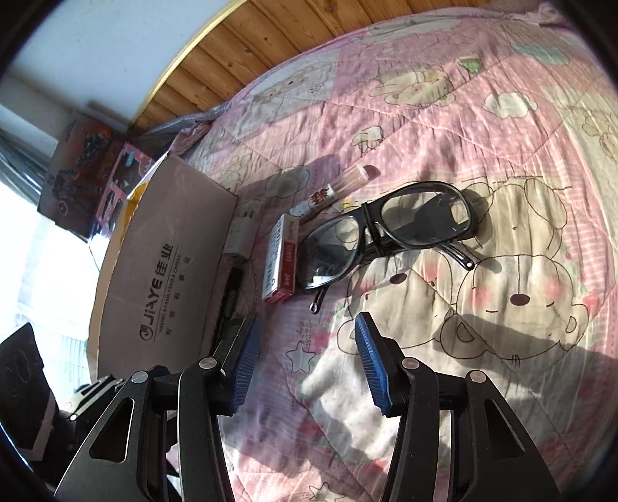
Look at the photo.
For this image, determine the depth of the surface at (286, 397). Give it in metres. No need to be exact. 0.17 m
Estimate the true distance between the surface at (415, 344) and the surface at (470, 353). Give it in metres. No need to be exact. 0.04 m
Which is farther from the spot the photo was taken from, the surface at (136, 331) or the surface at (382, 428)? the surface at (136, 331)
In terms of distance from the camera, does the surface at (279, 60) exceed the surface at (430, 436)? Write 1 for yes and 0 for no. 1
